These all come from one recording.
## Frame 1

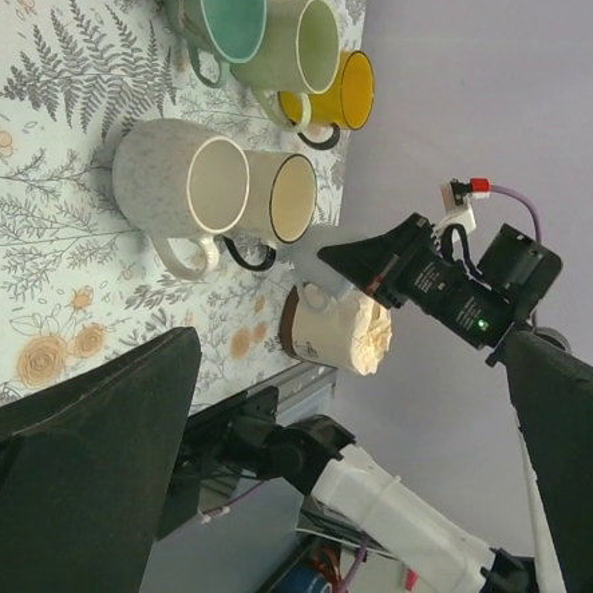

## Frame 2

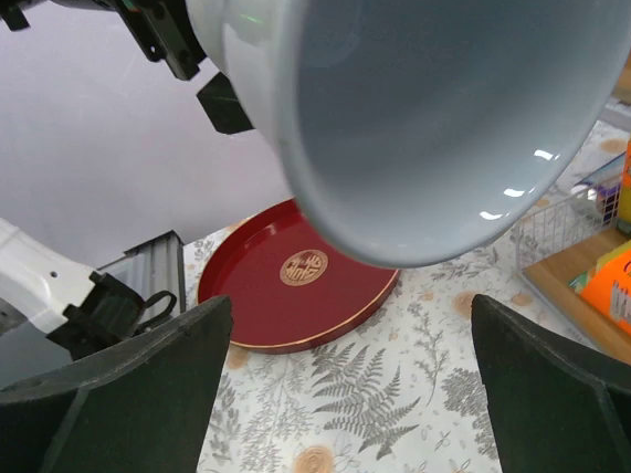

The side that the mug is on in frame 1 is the left.
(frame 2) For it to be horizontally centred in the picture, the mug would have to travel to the left.
